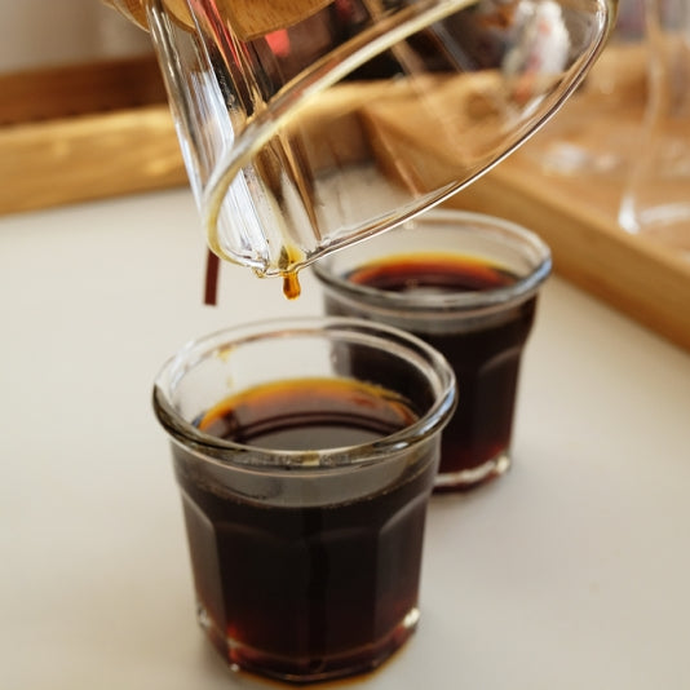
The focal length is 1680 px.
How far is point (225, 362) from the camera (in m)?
0.47
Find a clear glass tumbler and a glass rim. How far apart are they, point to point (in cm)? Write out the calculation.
Clear glass tumbler: at (306, 487), depth ~ 41.2 cm
Glass rim: at (303, 456), depth ~ 40.4 cm
Difference across the image ~ 0.8 cm
Depth difference = 41.2 - 40.4 = 0.8 cm
Straight-line distance = sqrt(difference across the image**2 + depth difference**2) = sqrt(0.8**2 + 0.8**2) = 1.1 cm
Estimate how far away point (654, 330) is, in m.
0.63
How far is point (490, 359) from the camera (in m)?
0.51
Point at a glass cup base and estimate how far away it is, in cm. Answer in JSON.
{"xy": [473, 474], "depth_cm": 51.8}
